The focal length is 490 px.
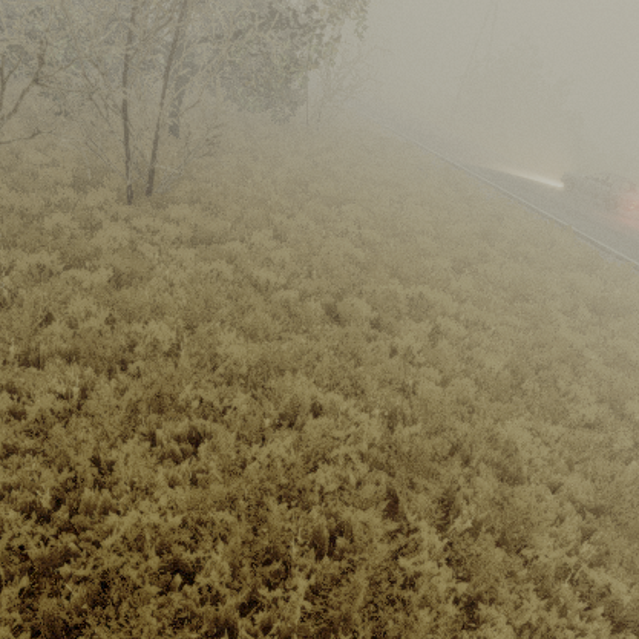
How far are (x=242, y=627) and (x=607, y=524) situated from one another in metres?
4.43

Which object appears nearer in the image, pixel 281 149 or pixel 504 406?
pixel 504 406

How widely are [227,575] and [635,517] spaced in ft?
16.7

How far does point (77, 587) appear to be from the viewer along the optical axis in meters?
3.70

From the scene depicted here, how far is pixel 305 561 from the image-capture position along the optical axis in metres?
4.37

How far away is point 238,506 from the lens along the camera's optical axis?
474cm

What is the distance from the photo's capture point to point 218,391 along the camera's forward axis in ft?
21.2

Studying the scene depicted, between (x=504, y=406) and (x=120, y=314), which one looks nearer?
(x=504, y=406)

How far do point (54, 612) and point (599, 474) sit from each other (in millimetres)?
6386

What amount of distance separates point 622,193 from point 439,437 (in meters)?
22.0

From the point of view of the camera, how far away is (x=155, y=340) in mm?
6971

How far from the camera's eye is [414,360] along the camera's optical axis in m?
8.00

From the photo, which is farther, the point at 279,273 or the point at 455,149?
the point at 455,149

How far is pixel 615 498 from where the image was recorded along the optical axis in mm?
6014

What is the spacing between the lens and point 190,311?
7681 millimetres

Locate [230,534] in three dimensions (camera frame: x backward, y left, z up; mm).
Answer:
(-4457, 837, -2032)

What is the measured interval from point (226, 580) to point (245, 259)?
21.0ft

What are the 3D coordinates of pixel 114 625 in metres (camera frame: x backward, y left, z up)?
(-3.38, 1.49, -2.22)

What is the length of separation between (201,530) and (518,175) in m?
27.1

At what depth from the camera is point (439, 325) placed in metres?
9.07

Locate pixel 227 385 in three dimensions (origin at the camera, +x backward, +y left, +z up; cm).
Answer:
(-706, 132, -97)

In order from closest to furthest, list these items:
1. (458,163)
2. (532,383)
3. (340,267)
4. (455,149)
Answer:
(532,383) → (340,267) → (458,163) → (455,149)

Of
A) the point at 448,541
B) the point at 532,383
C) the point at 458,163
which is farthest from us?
the point at 458,163
